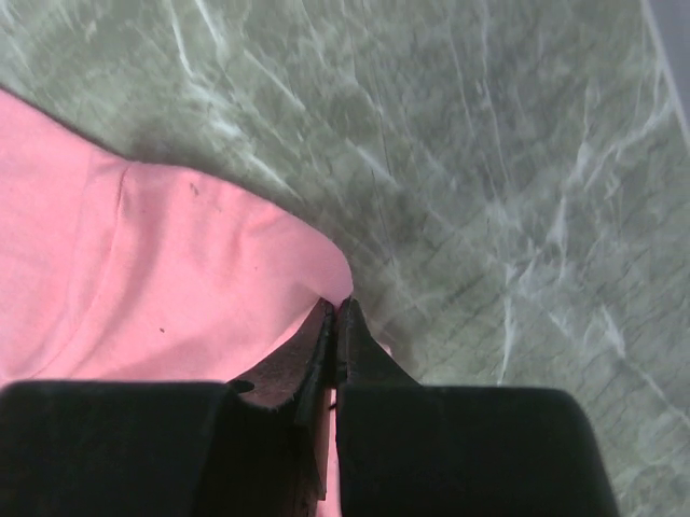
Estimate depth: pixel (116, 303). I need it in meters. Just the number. 0.157
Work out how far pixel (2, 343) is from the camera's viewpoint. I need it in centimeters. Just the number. 15.9
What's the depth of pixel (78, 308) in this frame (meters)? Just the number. 0.155
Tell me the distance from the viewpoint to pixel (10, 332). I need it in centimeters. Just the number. 15.8
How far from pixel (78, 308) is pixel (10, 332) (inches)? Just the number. 1.2
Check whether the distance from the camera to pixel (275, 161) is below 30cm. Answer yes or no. yes
